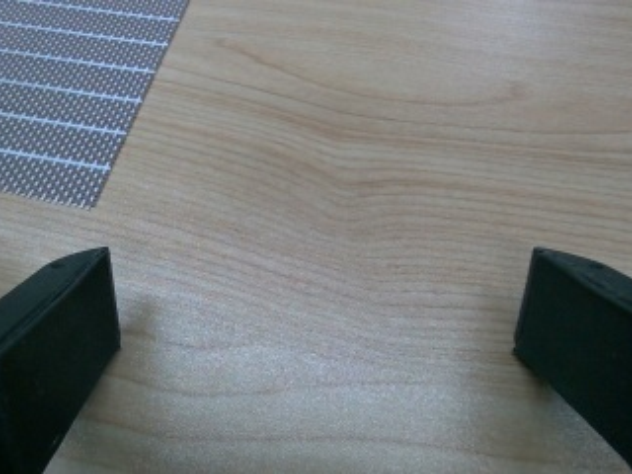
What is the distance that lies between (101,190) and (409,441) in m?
0.10

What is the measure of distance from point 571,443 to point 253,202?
0.293ft

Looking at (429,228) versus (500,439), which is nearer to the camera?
(500,439)

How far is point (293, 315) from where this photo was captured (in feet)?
0.33

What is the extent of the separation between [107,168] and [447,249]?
0.09 meters

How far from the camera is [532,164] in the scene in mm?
126

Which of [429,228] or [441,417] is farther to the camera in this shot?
[429,228]

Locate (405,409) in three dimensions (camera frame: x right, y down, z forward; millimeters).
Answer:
(19, 37, 94)

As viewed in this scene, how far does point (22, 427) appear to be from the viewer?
55mm

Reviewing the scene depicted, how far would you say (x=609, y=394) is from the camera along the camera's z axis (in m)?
0.07

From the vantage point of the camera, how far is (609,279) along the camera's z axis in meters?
0.07

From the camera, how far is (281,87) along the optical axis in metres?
0.13

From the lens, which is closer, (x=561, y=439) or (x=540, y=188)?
(x=561, y=439)

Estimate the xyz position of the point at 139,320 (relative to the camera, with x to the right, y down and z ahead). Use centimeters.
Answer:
(-4.1, 2.0, 9.7)

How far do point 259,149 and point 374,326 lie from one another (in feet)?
0.19

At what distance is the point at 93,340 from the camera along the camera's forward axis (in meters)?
0.07

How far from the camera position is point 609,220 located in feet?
0.39

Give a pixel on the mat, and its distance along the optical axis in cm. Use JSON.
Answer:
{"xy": [10, 89], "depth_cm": 12.5}
